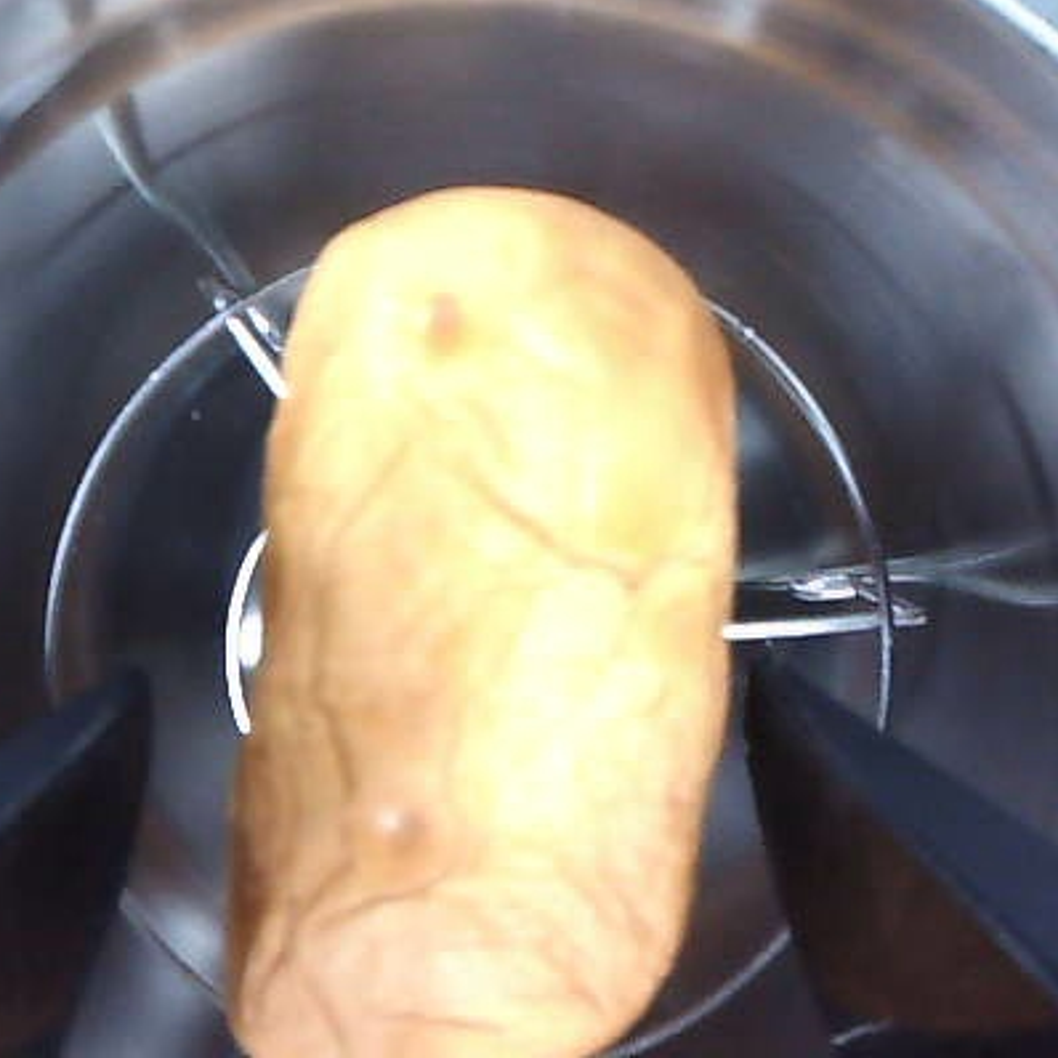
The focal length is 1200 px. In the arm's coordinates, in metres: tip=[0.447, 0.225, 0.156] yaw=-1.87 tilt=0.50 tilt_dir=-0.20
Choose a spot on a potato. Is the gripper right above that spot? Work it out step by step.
Potato: pixel (482, 750)
Going straight down, the gripper lands at: (456, 704)
Gap right in the picture ≈ 0.003 m
Gap up in the picture ≈ -0.002 m
Picture right, in the arm's axes = (cos(yaw), sin(yaw)) = (cos(-1.87), sin(-1.87)) = (-0.295, -0.956)
Picture up, in the arm's axes = (-sin(yaw), cos(yaw)) = (0.956, -0.295)
Move = gap right × picture right + gap up × picture up = 0.003 × (-0.295, -0.956) + (-0.002) × (0.956, -0.295) = (-0.003, -0.002) m
Target = tip + move = (0.447, 0.225) + (-0.003, -0.002) = (0.444, 0.223) m
Distance to move = √((-0.003)² + (-0.002)²) = 0.004 m
Lined up (within 0.02 m)? 0.004 < 0.02, so yes
